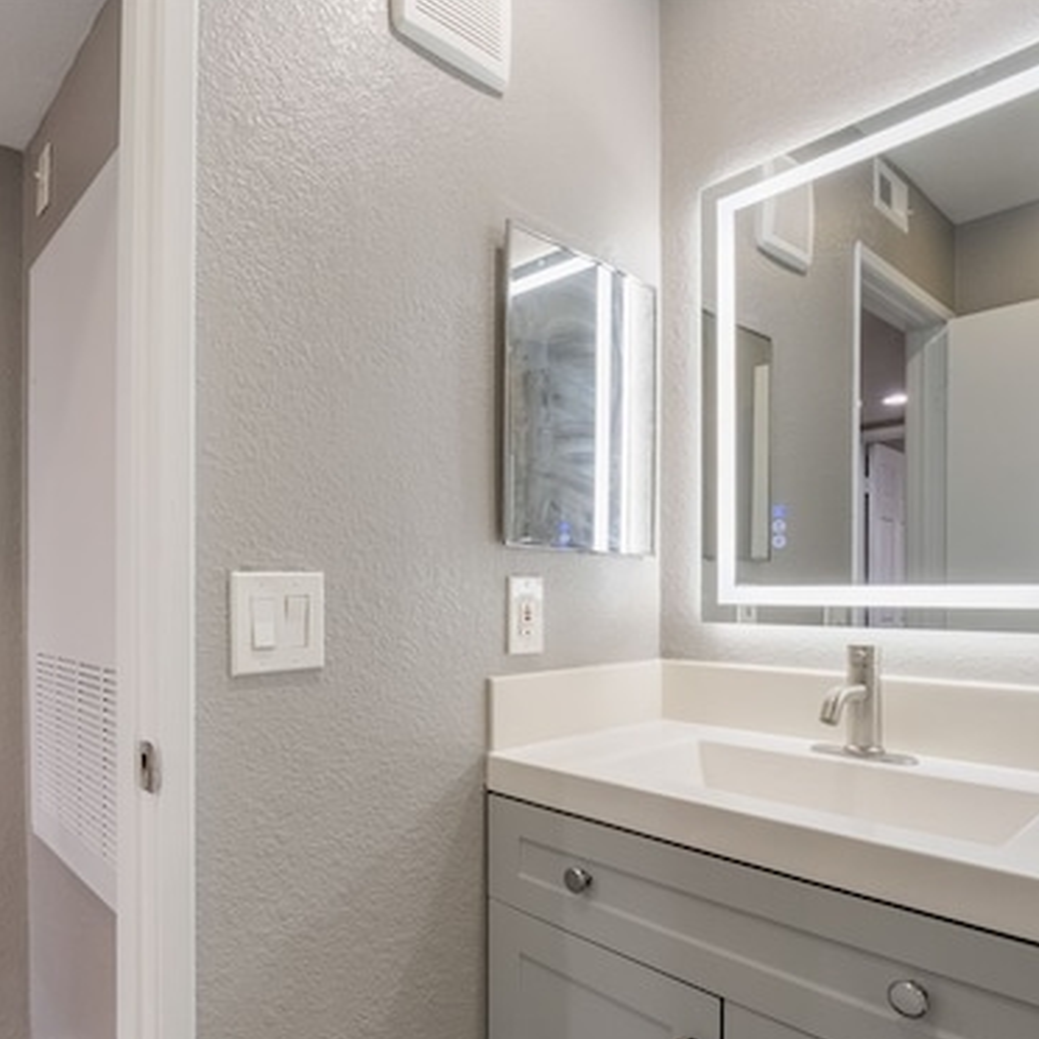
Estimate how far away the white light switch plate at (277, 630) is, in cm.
94.8
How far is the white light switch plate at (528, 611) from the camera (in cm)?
125.5
